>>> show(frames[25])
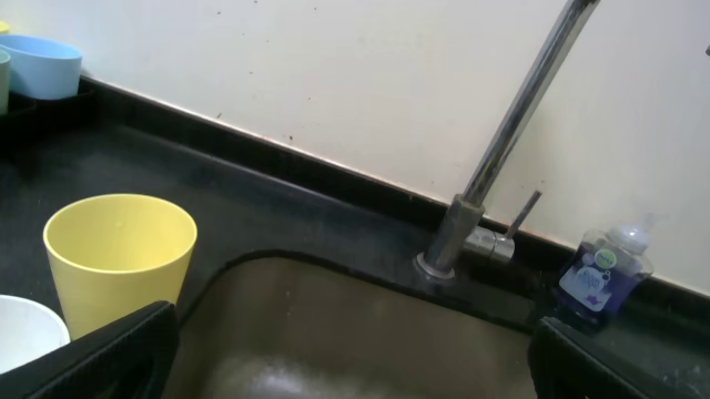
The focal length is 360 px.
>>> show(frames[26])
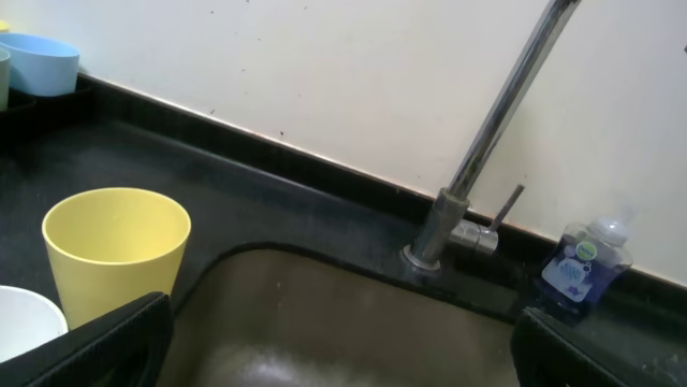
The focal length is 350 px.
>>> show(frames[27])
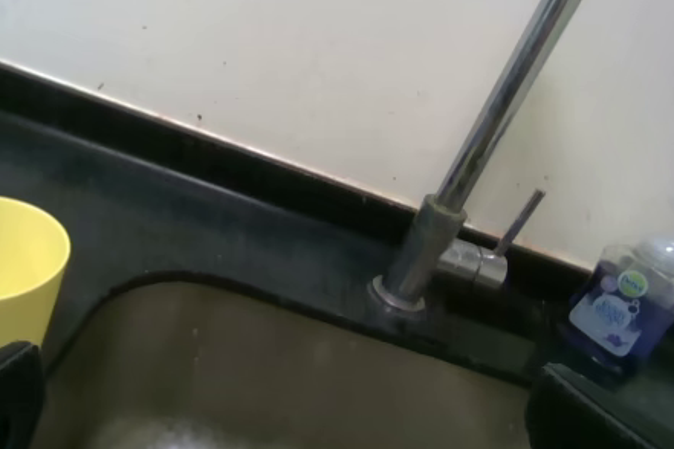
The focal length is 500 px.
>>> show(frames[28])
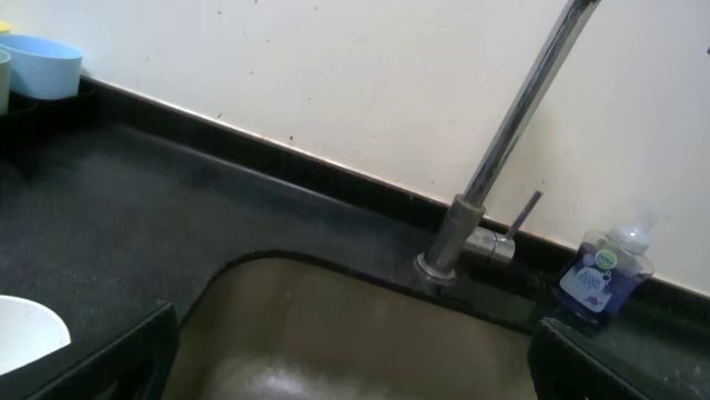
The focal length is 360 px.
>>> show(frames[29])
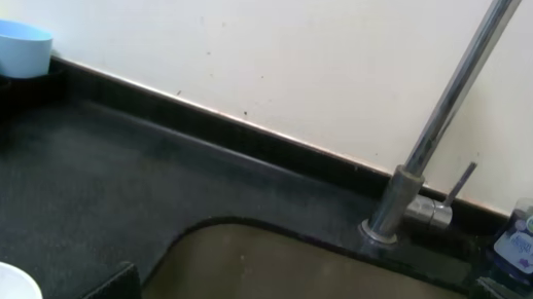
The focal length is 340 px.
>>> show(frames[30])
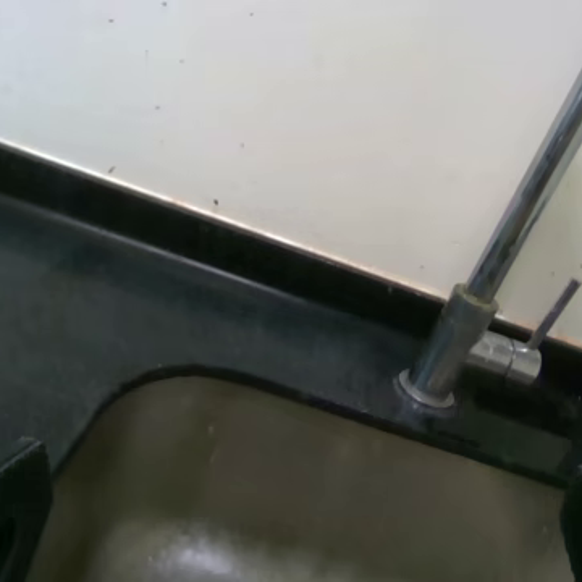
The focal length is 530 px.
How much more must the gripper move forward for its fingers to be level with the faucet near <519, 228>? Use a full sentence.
The remaining forward travel before the fingers are even with the faucet near <519, 228> is 28.2 centimetres.
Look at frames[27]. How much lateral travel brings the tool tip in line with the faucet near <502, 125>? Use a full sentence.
Compared with the fingertips, the faucet near <502, 125> sits off to the side by 15.2 centimetres right.
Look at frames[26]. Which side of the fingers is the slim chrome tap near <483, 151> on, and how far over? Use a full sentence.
Measured left/right from the fingertips, the slim chrome tap near <483, 151> sits 14.4 centimetres right.
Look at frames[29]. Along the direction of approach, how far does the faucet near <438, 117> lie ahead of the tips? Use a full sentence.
The fingertips would come level with the faucet near <438, 117> after a forward move of 28.5 centimetres.
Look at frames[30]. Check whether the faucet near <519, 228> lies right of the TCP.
Yes.
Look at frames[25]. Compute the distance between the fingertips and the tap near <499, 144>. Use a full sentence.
The Euclidean distance from the gripper fingertips to the tap near <499, 144> is 32.1 centimetres.
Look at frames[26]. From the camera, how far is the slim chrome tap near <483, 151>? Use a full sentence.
The picture puts the slim chrome tap near <483, 151> at a depth of 37.0 centimetres.
